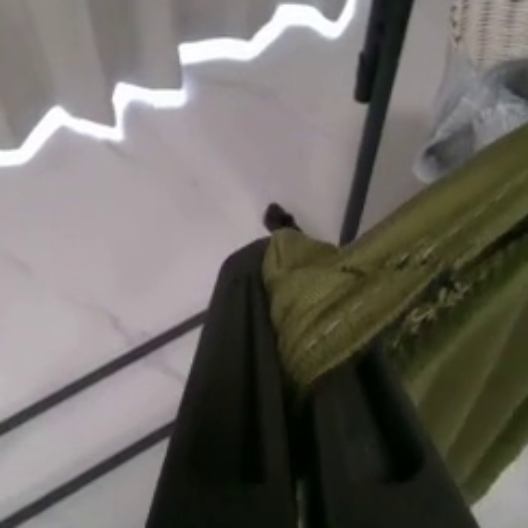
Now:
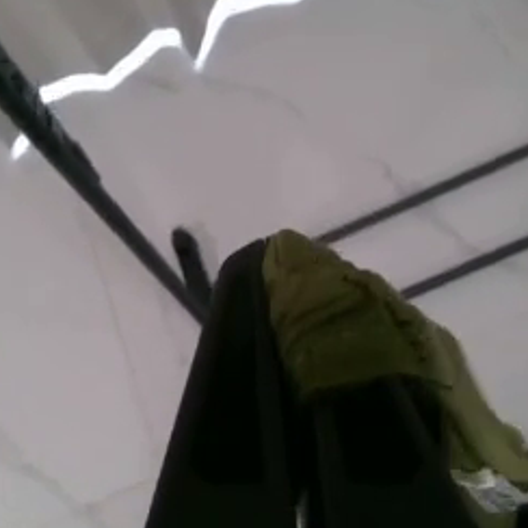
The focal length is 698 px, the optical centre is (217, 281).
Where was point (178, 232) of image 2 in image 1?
out of view
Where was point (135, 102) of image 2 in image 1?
out of view
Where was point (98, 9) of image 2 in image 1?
out of view
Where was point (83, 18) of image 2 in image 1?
out of view
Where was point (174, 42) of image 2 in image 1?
out of view
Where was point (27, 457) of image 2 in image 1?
out of view
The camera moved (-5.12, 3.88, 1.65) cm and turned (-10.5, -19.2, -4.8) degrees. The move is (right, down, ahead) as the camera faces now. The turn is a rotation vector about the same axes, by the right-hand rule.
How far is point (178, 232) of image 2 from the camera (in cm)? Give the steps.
Match in image 1: out of view, so can't triangulate
Depth by eye ≈ 119.9 cm
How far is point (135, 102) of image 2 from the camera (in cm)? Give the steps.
Match in image 1: out of view, so can't triangulate
Depth by eye ≈ 138.8 cm
